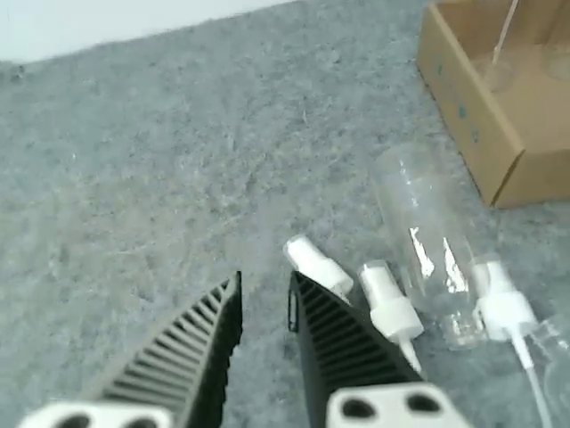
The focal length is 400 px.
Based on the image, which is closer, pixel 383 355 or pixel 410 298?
pixel 383 355

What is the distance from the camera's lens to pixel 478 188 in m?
0.23

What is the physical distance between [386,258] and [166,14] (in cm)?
30.6

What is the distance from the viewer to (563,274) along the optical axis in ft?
0.66

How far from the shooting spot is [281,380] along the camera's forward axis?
7.54 inches

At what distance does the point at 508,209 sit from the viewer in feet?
0.72

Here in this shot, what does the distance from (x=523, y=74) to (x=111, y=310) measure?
30.4 centimetres

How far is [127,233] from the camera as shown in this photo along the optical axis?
0.24 metres

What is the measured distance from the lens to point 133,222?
0.24m

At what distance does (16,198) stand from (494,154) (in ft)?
0.96

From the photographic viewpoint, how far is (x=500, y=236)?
21.4 centimetres

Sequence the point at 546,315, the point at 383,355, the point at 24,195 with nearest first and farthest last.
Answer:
the point at 383,355 < the point at 546,315 < the point at 24,195

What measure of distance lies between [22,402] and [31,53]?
311 mm

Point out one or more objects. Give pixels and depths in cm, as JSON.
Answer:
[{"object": "cardboard box", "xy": [471, 126], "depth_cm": 22.9}]

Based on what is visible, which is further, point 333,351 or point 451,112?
point 451,112

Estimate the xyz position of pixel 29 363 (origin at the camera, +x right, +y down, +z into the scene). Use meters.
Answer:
(-0.133, 0.077, 0.210)

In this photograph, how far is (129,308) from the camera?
218mm

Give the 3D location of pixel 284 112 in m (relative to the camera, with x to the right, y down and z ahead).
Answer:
(0.000, -0.072, 0.279)
